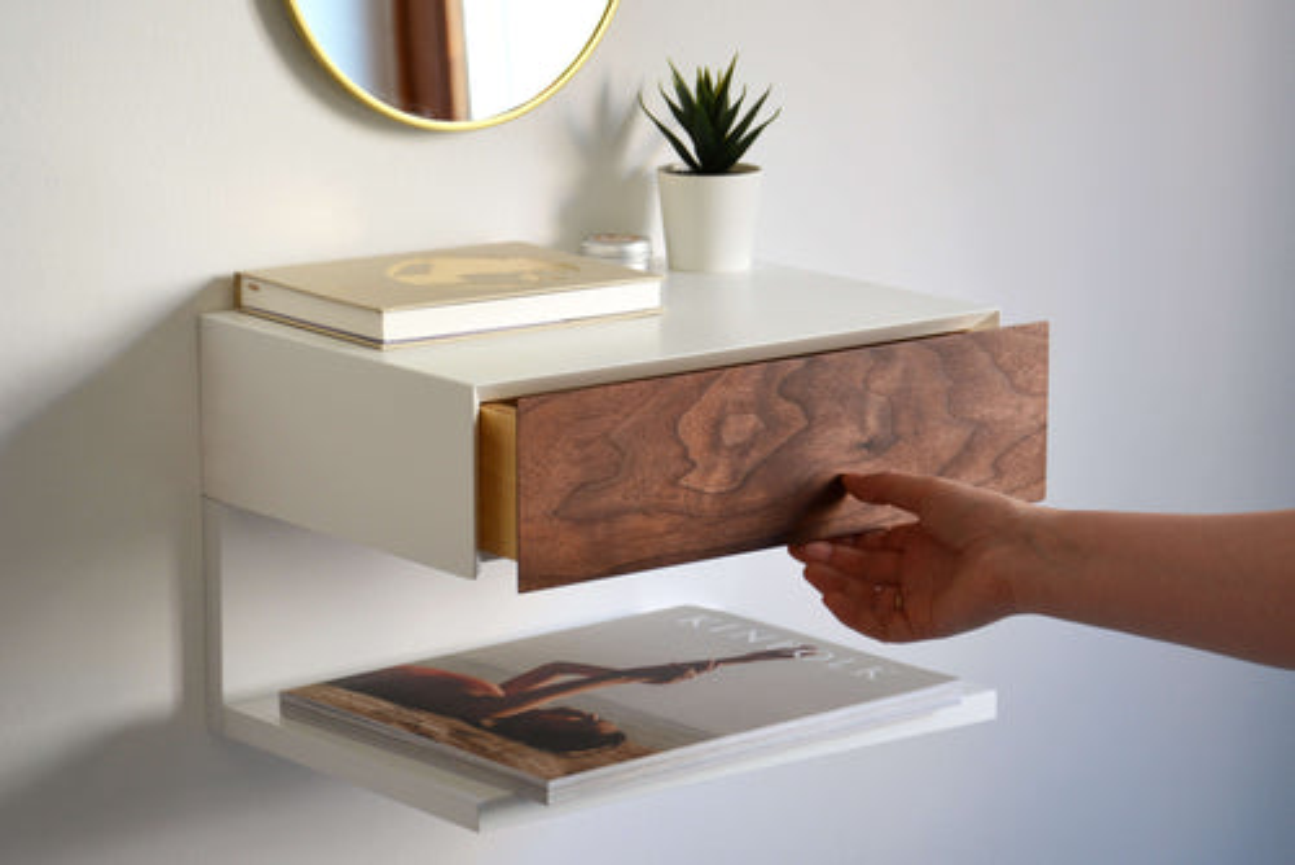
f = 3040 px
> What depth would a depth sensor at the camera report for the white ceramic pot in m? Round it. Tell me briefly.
1.7 meters, roughly.
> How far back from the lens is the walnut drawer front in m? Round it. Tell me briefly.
Looks like 1.5 meters.
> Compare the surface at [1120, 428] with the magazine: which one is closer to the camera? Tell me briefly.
That would be the magazine.
